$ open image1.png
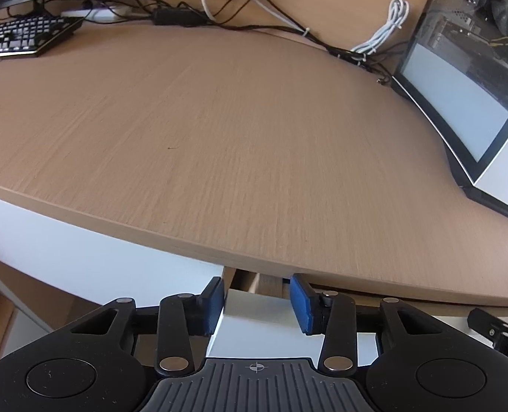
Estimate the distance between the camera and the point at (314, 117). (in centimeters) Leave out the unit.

27.4

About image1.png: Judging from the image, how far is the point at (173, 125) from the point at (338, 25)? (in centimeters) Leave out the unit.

48.6

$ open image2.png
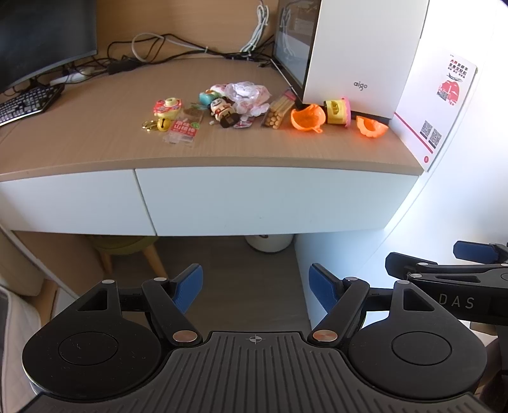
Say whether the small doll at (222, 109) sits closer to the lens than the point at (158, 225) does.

yes

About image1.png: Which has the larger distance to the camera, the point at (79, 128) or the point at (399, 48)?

point at (399, 48)

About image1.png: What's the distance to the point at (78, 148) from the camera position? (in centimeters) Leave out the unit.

17.0

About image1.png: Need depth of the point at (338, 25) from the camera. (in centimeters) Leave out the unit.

48.0

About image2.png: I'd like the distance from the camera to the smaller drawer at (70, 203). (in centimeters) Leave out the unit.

30.4

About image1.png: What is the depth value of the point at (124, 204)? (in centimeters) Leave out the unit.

14.9

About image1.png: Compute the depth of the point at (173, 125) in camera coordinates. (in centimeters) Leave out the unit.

20.8

